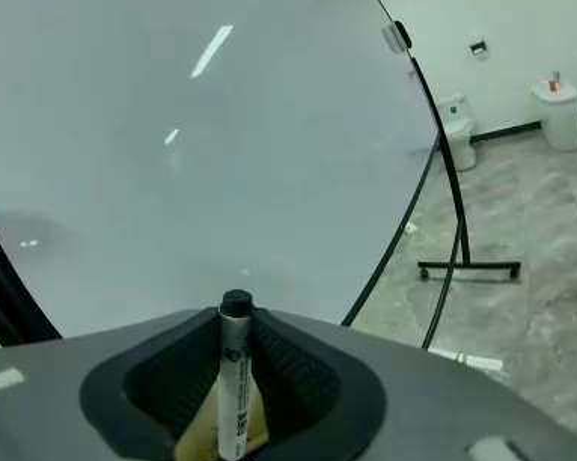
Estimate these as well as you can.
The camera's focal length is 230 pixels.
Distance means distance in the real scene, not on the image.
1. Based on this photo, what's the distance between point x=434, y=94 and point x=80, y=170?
3467 millimetres
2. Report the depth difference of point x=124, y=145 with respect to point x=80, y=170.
21 millimetres
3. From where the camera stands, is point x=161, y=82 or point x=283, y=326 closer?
point x=283, y=326
